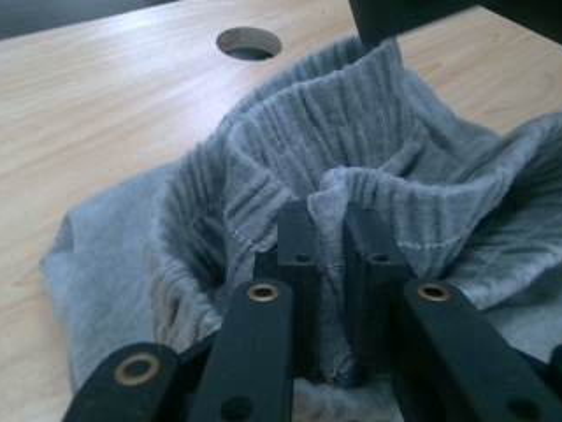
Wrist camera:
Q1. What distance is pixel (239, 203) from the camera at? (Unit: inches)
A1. Pixel (239, 203) lies at roughly 4 inches from the camera.

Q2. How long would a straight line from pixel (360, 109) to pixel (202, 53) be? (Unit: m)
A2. In the real scene, pixel (360, 109) and pixel (202, 53) are separated by 0.18 metres, point to point.

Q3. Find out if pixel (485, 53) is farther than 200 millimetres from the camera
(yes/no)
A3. Yes

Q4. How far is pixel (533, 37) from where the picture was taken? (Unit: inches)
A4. In this image, the depth of pixel (533, 37) is roughly 14 inches.

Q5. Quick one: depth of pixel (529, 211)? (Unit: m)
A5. Pixel (529, 211) appears at a camera distance of 0.12 metres.

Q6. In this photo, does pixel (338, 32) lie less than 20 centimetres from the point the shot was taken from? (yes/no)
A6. No

